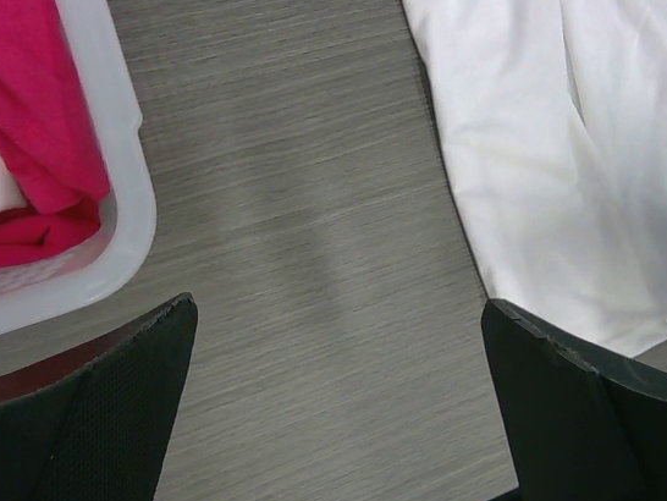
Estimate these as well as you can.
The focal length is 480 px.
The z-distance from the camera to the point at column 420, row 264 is 0.318 m.
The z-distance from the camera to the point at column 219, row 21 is 0.292 m.
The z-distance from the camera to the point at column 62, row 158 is 0.223 m.
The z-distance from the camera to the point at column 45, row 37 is 0.203 m.
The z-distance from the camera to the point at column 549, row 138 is 0.323 m.
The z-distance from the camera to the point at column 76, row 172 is 0.229 m.
